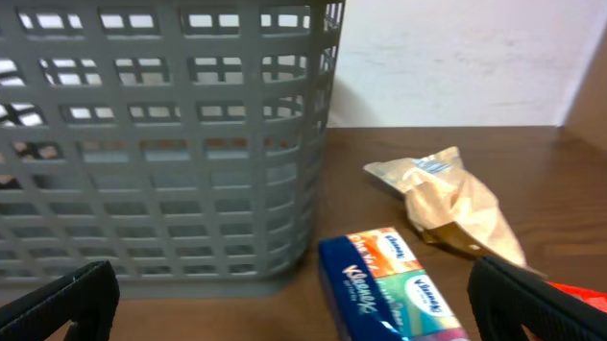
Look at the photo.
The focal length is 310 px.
I need to know which of point [277, 192] and point [456, 170] is farther from the camera. Reply in plain English.
Probably point [456, 170].
What's the camera's distance to point [484, 308]? Reply in plain English.
About 0.086 m.
Where along the depth axis is point [117, 99], counting from the camera? Reply in plain English.
Its depth is about 0.165 m.
Please tell me the depth of point [520, 58] as seen from the camera. Reply in plain English.
Maybe 0.565 m.
Is point [112, 48] more distant from the camera than 0.3 m? Write 1 for yes and 0 for no.
0
